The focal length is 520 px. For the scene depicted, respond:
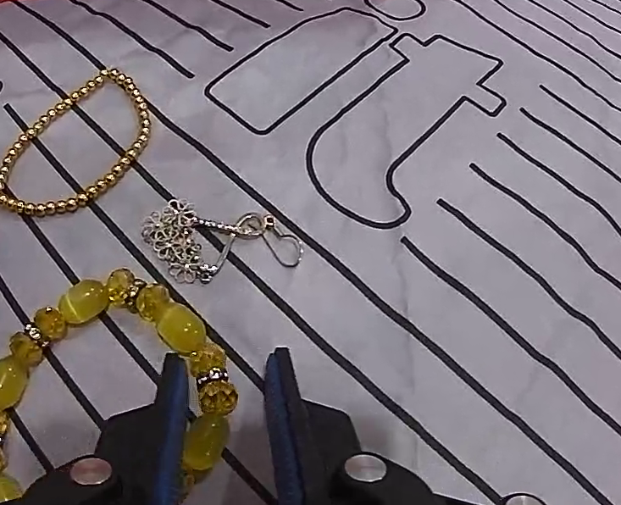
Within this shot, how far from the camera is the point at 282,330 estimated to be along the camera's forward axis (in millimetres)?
134

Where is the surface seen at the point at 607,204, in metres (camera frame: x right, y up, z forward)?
(0.101, 0.015, 0.157)

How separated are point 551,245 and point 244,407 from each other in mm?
101

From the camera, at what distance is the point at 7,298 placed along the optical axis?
13.3 cm

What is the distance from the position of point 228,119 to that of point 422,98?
2.64 inches

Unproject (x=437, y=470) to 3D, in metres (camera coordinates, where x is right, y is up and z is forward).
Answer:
(0.032, -0.053, 0.118)

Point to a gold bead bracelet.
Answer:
(74, 156)

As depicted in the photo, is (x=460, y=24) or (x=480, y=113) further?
(x=460, y=24)

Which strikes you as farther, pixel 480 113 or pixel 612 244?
pixel 480 113

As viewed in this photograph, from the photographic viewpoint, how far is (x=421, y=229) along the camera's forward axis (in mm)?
150

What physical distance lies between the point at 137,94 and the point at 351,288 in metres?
0.096

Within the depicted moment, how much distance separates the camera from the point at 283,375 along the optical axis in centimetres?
10.5

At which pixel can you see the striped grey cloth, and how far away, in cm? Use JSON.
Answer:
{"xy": [565, 266], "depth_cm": 14.6}

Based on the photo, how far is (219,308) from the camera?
0.136 meters

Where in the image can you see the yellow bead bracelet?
(87, 311)

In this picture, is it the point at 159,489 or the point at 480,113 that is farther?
the point at 480,113

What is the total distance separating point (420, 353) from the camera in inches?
5.22

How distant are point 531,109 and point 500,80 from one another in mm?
17

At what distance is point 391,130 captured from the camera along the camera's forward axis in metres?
0.167

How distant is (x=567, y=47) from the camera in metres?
0.196
